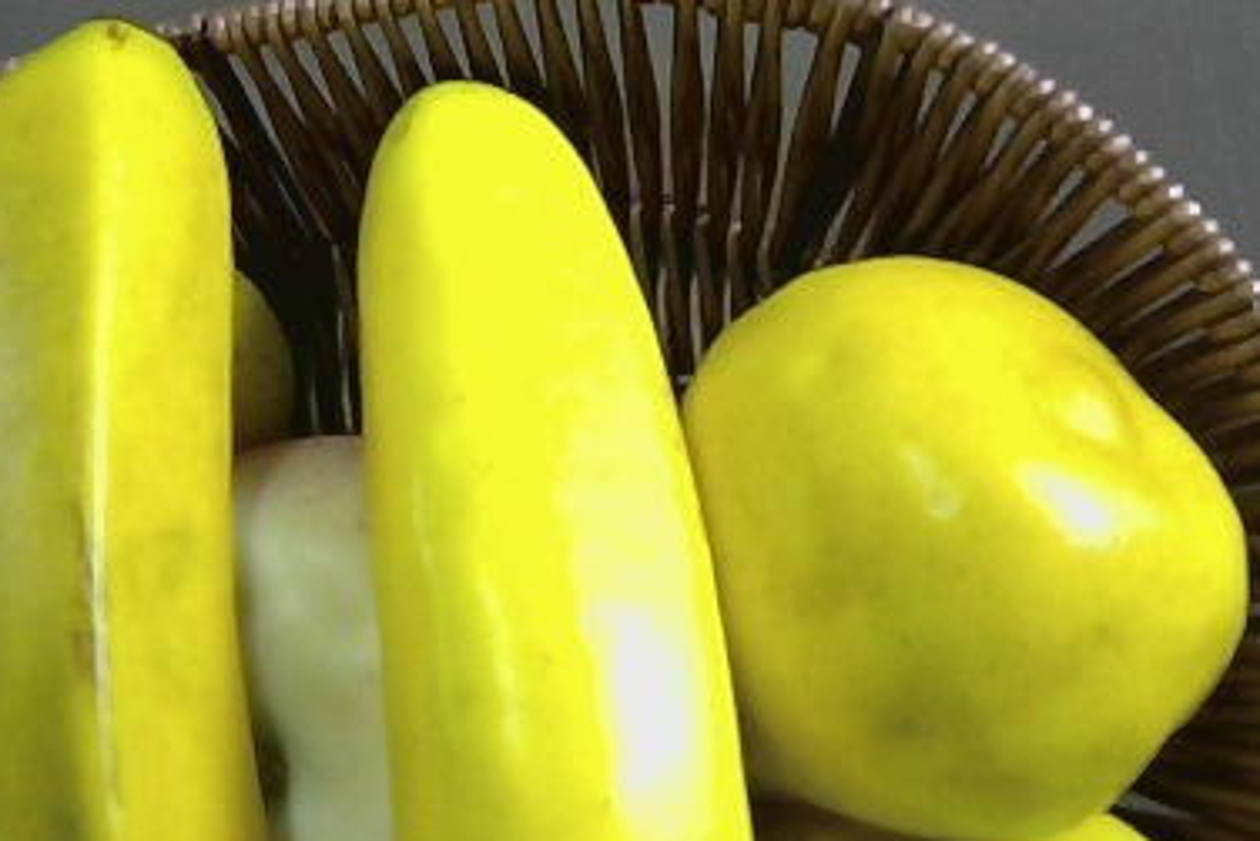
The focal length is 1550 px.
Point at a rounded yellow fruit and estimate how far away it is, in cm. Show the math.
Pixel: (983, 557)
Endpoints: (922, 259), (1031, 835)
Apparent span = sqrt((1031 - 922)^2 + (835 - 259)^2) = 586 px
Real span ≈ 7.3 cm
Distance = focal length * real span / apparent span = 1550 * 7.3 / 586 = 19.3 cm
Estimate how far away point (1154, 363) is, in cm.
21.7
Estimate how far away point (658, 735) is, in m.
0.168
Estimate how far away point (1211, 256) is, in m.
0.208
